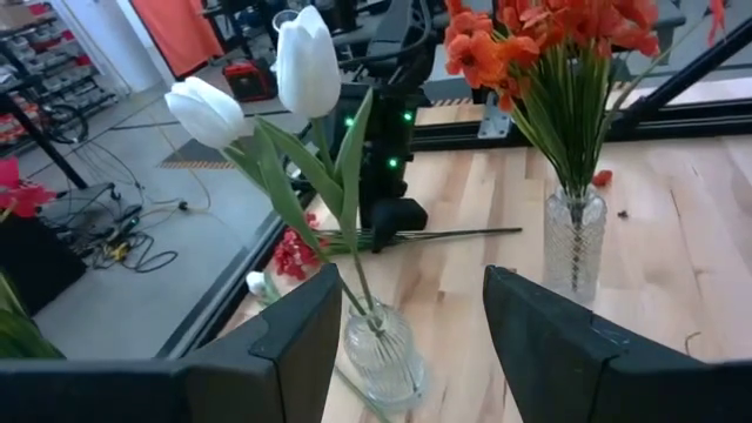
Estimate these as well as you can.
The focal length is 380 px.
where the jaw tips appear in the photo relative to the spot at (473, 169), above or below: below
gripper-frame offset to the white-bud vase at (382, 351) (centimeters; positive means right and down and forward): [-0.8, +16.5, +16.8]
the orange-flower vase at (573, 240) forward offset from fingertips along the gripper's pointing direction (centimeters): 23.2
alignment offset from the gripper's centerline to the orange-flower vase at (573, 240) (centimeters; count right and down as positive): [+17.2, +8.9]
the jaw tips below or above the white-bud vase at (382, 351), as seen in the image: above
